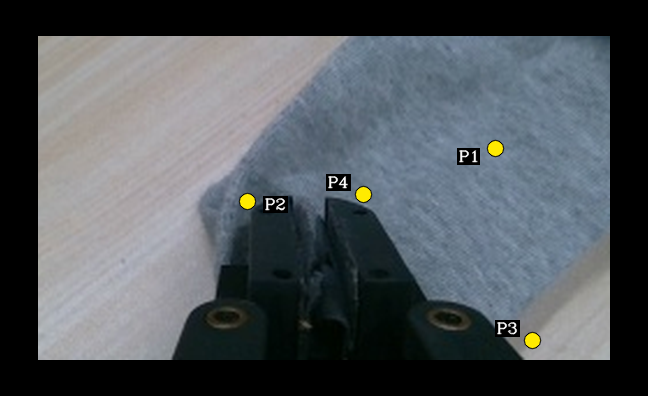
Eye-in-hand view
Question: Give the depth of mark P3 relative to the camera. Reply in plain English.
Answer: It's 11.7 centimetres away.

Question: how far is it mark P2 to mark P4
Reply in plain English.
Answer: Close to 2.7 centimetres.

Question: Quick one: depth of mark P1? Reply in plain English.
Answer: It's roughly 13.1 centimetres from the lens.

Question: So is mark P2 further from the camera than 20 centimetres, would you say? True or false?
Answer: false

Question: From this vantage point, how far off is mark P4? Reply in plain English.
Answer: It's about 12.0 centimetres away.

